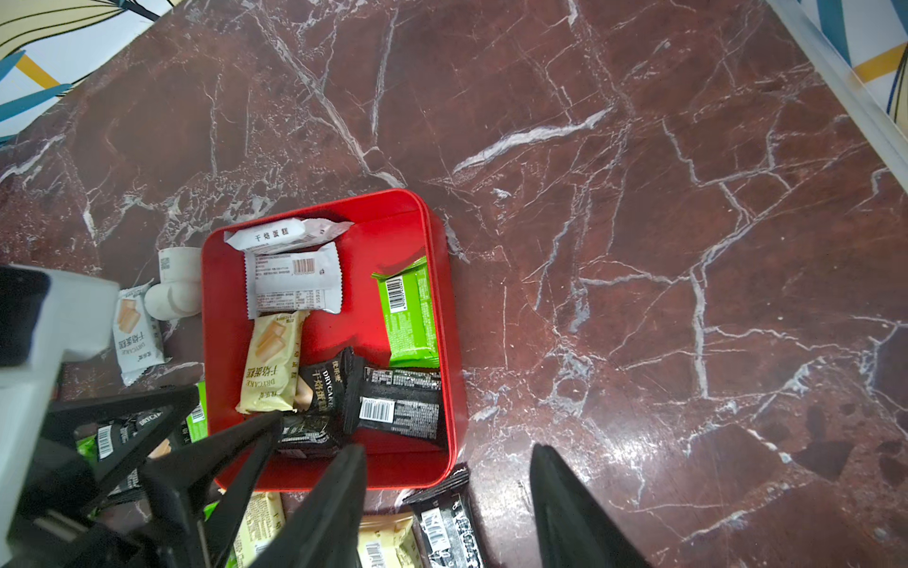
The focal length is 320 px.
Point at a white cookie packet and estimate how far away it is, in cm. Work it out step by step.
Position in the image: (137, 332)
Opposite edges: (126, 289), (144, 371)
Size in the image = sqrt((144 - 126)^2 + (371 - 289)^2) = 84 px
Actual size ≈ 7.9 cm
Distance = focal length * actual size / size in the image = 320 * 7.9 / 84 = 30.1 cm
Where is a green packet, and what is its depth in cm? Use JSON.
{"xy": [405, 292], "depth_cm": 25.6}
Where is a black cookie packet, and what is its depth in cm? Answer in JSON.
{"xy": [392, 401], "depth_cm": 24.6}
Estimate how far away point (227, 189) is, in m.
0.32
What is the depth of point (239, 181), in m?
0.32
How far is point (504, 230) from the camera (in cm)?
26.0
